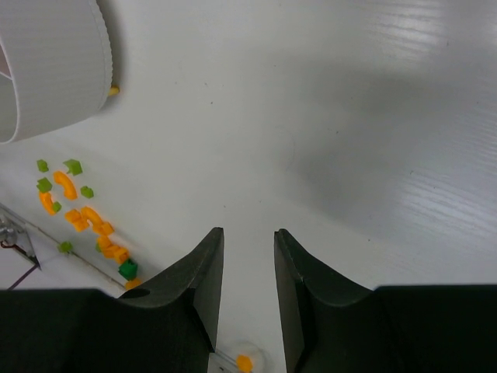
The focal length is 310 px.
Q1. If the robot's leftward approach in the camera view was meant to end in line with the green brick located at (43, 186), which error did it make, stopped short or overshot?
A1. Stopped short.

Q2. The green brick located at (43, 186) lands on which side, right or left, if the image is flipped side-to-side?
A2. Right.

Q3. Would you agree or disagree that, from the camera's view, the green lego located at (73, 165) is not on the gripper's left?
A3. Disagree.

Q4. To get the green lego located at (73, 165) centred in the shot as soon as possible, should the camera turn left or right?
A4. Left.

